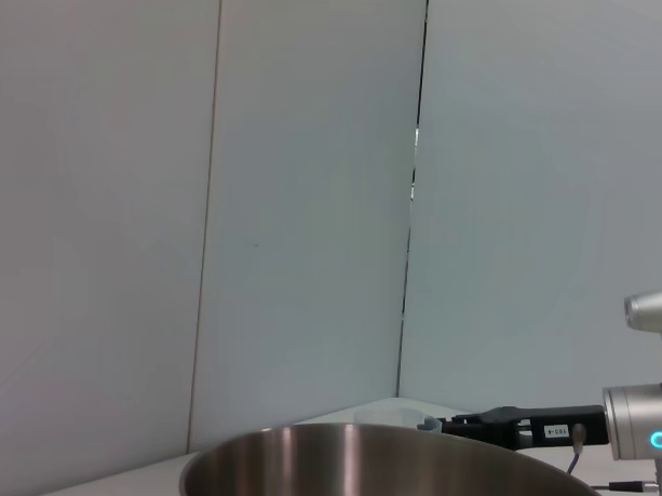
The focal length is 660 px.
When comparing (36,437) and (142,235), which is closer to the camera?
(36,437)

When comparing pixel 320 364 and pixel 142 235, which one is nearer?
pixel 142 235

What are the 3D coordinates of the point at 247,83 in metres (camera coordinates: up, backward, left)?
(0.169, -0.680, 0.086)

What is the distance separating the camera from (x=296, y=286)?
0.766 meters

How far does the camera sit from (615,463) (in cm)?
72.6

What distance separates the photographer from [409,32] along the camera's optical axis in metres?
0.931

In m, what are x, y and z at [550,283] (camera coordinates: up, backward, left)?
(-0.046, -0.855, -0.282)

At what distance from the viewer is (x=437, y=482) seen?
42.6cm

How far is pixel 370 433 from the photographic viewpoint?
443 millimetres

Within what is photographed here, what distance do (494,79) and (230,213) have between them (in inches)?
17.48

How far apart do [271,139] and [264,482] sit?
16.17 inches

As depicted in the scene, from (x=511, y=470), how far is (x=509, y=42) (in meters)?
0.654

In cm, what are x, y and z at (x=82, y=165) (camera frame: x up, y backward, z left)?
(6.6, -53.3, 20.1)

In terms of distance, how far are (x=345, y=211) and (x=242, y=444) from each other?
0.475m

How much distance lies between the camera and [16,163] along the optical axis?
489 millimetres

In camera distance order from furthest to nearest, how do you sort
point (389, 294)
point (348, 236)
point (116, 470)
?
point (389, 294), point (348, 236), point (116, 470)

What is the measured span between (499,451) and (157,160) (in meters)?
0.377

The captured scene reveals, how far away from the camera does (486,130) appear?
0.909 meters

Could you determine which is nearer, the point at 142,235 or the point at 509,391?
the point at 142,235

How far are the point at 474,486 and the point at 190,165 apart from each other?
1.251 feet

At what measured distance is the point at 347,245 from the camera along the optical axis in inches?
33.21

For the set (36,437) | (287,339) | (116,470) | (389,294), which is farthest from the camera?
(389,294)

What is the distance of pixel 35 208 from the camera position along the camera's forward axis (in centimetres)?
50.3
